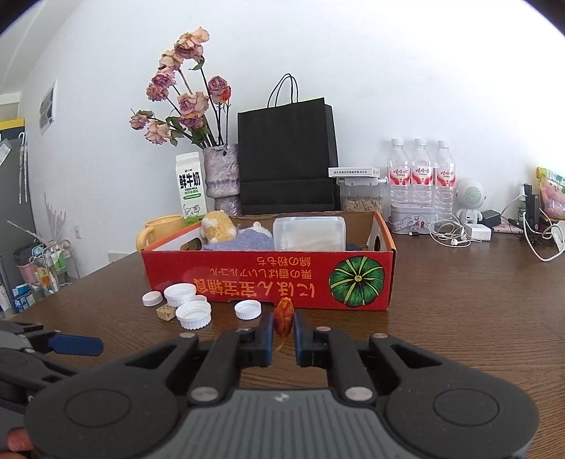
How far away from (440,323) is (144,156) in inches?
44.29

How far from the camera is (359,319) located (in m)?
0.27

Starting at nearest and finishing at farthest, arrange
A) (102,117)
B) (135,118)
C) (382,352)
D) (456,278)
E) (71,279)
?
(382,352) < (456,278) < (135,118) < (102,117) < (71,279)

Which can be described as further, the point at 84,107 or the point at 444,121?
the point at 84,107

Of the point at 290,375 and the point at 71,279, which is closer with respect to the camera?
the point at 290,375

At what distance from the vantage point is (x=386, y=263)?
25.5cm

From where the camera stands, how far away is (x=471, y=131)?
0.52 meters

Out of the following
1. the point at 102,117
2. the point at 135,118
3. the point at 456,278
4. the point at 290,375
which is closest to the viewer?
the point at 290,375

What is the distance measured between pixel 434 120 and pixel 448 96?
0.298 ft

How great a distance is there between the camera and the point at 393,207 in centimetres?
55.8

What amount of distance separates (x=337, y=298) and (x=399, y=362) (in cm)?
21.8

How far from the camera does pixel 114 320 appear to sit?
0.29 metres

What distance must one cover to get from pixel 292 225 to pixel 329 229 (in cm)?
4.3

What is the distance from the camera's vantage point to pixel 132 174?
98.8 cm

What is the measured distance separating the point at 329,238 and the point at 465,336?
0.608ft

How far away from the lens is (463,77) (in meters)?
0.47

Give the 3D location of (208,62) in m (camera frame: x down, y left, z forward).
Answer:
(-0.666, 0.260, 0.702)

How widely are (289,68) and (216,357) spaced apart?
0.81 meters

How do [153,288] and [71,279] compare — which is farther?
[71,279]

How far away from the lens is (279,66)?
0.64m

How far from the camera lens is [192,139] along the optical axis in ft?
2.24

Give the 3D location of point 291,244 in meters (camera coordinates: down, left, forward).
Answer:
(-0.012, -0.009, 0.303)

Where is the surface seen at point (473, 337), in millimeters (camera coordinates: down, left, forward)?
(82, -191, 204)
